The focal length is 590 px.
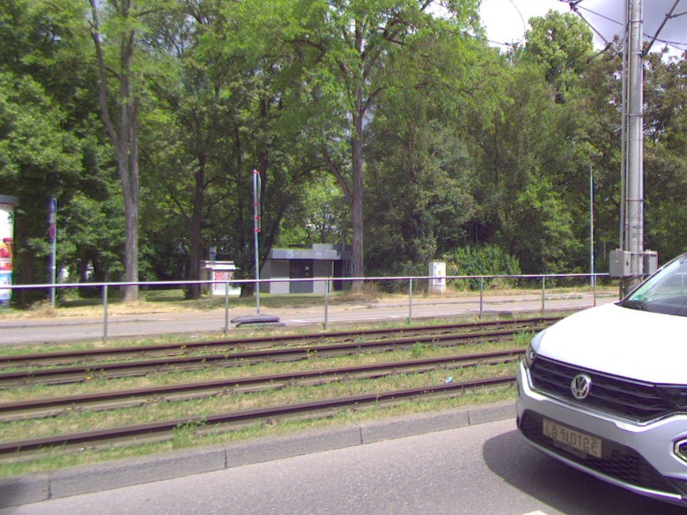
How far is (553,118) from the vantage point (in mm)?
29454

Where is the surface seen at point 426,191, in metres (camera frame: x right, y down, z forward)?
(3.52, -2.68, 24.33)

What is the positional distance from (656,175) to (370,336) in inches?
846

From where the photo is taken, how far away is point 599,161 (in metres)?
30.9

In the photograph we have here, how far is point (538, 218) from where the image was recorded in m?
29.3

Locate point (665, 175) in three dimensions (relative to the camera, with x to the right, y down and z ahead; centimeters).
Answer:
(1489, -363, 2555)

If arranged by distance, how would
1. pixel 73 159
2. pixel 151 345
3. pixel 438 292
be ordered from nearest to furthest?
pixel 151 345 → pixel 438 292 → pixel 73 159

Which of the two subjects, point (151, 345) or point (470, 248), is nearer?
point (151, 345)

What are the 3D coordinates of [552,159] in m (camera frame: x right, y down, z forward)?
(12.28, -5.53, 33.20)

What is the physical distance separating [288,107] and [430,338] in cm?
1008

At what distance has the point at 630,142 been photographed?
11.0 metres

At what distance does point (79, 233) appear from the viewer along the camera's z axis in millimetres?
24455

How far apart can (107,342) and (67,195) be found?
16.4 m

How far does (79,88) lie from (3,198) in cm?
549

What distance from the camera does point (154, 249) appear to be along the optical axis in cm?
5641

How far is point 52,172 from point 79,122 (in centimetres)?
271

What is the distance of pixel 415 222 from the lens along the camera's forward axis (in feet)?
85.3

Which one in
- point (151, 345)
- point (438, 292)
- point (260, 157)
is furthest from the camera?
point (260, 157)

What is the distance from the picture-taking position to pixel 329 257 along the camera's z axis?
52375 mm

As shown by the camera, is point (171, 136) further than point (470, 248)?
No

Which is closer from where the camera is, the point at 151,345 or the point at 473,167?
the point at 151,345

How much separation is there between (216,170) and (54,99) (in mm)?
10020

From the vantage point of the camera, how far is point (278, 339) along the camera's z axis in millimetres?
10592
